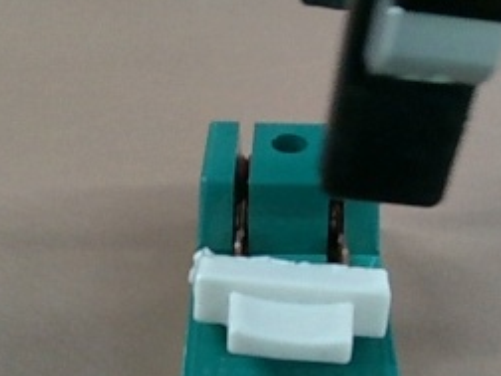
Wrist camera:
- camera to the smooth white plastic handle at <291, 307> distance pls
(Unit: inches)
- Approx. 5.6 inches
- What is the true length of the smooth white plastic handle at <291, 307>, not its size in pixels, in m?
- Approx. 0.037 meters
